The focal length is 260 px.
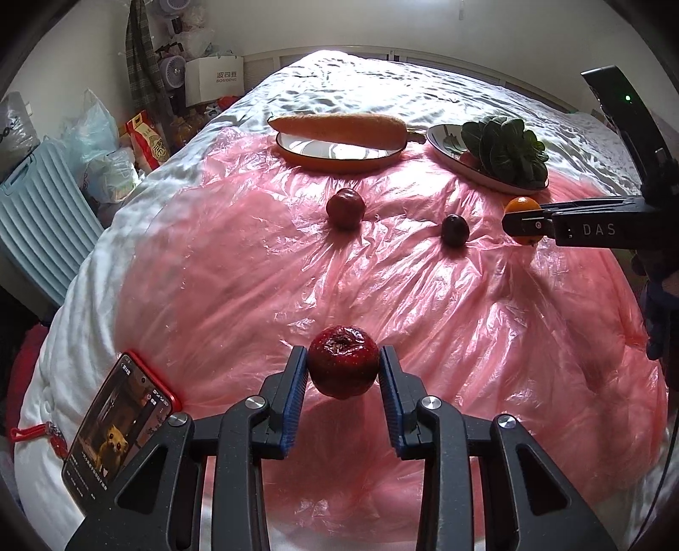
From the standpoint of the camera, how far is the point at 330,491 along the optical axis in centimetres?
9.9

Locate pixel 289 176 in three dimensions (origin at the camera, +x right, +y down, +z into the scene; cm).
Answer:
(-5.3, -11.3, 24.6)

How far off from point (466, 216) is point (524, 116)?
0.701 metres

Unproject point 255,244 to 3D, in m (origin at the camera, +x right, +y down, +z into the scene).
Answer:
(-0.065, -0.031, 0.189)

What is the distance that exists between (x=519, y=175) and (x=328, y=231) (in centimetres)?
25.1

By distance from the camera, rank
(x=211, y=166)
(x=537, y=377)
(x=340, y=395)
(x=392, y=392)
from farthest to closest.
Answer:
(x=211, y=166)
(x=537, y=377)
(x=340, y=395)
(x=392, y=392)

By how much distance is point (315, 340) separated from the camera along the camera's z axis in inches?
4.38

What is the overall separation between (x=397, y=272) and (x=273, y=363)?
10.4 centimetres

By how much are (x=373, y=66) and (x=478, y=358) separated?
109.1cm

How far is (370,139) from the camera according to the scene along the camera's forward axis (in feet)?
0.936

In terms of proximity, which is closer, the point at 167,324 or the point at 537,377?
the point at 537,377

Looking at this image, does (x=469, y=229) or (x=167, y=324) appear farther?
(x=469, y=229)

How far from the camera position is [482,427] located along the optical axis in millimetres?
67

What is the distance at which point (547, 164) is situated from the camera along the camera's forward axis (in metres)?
0.320

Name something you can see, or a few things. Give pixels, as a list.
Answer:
- red-cased phone [115,428]

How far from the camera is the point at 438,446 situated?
5.8cm

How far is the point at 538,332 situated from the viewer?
148 mm

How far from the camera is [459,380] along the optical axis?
0.130m
